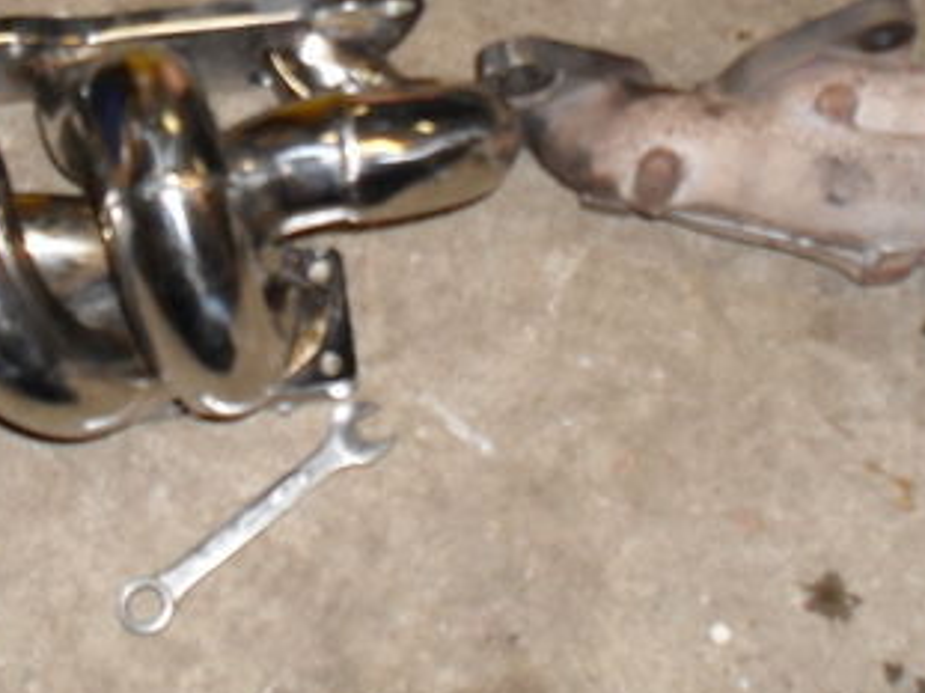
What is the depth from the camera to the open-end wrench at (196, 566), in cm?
88.7
